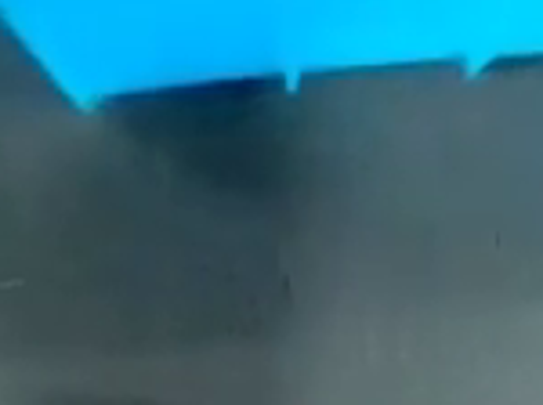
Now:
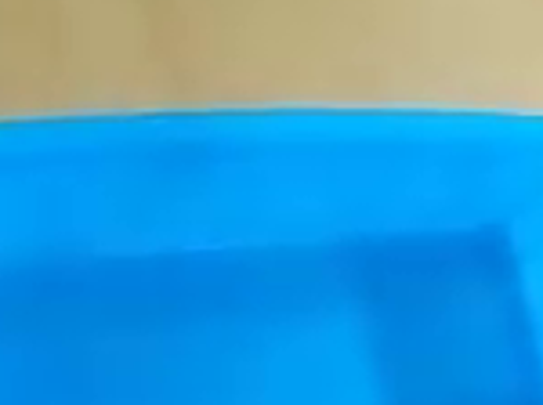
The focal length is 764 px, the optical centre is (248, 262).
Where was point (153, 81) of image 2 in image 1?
out of view
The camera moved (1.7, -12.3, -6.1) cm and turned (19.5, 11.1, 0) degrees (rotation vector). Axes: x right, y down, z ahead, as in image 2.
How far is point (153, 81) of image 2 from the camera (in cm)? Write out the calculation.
In image 1: out of view, so can't triangulate
Depth by eye ≈ 114.2 cm
